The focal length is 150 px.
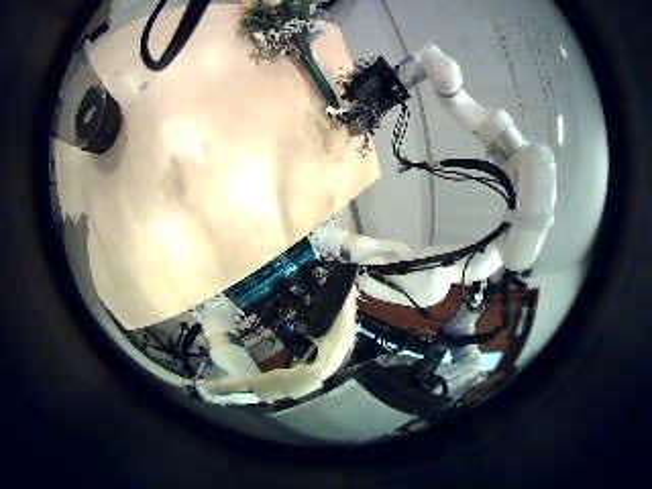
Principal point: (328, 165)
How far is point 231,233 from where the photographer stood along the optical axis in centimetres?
29.8

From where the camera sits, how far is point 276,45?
12.99 inches

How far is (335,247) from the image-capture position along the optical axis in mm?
449

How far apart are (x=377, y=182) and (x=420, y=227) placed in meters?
0.541

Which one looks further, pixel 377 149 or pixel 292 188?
pixel 377 149

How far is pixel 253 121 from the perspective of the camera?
1.133 feet

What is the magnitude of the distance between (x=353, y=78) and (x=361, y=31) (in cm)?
92.2

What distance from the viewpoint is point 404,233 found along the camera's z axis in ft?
4.146

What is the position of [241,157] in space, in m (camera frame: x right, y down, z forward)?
(-0.200, -0.018, 0.325)

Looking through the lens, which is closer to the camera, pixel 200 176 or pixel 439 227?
pixel 200 176

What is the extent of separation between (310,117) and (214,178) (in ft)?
1.032

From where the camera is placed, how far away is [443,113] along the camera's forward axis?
76.8 cm

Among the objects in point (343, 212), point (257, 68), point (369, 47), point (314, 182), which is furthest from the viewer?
point (343, 212)

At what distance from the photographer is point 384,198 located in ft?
4.281

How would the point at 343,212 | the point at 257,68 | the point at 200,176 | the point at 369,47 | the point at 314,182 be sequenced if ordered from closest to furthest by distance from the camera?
the point at 200,176 < the point at 257,68 < the point at 314,182 < the point at 369,47 < the point at 343,212

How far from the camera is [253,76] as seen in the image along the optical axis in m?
0.339

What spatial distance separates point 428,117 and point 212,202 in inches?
43.80

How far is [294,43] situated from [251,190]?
0.406m

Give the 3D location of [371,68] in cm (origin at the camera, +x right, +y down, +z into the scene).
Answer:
(11.3, -25.3, 35.0)

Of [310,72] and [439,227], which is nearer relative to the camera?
[310,72]

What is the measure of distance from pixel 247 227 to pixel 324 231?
0.263 m

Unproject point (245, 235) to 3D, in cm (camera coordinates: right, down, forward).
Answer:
(-19.8, 16.6, 32.0)

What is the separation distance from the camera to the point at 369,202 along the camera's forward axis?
1.435 m
